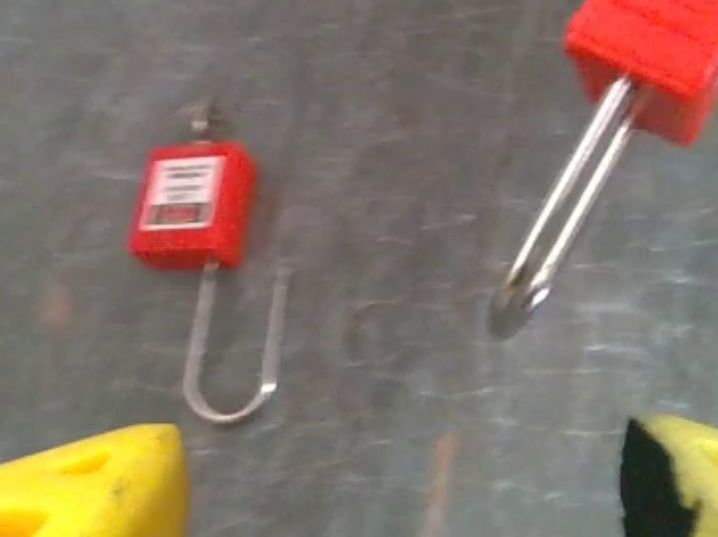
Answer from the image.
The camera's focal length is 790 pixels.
<question>How far away from the fingertips is the white label at column 183, row 183 (centimeters)? Return JSON.</question>
<answer>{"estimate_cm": 22.1}</answer>
